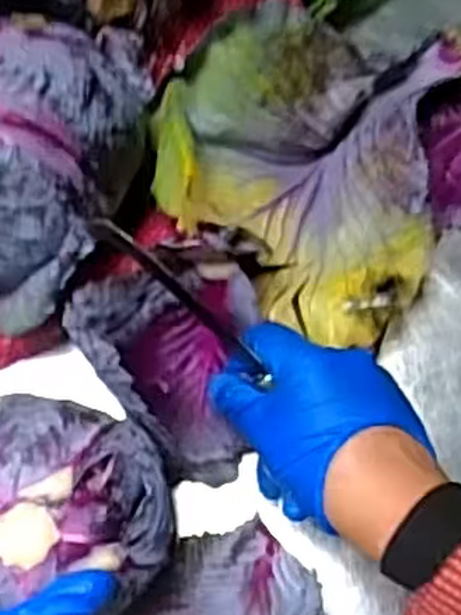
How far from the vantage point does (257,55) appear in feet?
1.59

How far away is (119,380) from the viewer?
0.44 metres

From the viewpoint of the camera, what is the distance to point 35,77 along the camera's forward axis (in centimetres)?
43.1

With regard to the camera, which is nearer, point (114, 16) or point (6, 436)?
point (6, 436)

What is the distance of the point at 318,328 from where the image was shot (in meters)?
0.47

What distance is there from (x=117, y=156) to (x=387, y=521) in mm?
217

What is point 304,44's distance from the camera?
0.49m

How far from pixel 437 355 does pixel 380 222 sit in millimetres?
78

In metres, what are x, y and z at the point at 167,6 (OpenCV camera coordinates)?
(-0.035, -0.160, 0.519)

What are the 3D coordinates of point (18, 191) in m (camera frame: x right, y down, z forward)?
(-0.098, -0.053, 0.433)

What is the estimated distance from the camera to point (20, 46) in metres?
0.43

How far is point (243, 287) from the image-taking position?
0.47m

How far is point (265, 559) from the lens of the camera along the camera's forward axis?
46.7 cm

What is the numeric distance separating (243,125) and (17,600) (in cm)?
26.6

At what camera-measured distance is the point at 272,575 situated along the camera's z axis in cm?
46.5

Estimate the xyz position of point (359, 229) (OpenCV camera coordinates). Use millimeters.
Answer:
(67, -40, 503)

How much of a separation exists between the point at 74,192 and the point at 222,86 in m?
0.10

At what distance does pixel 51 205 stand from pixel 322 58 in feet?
0.53

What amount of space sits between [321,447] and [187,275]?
0.12m
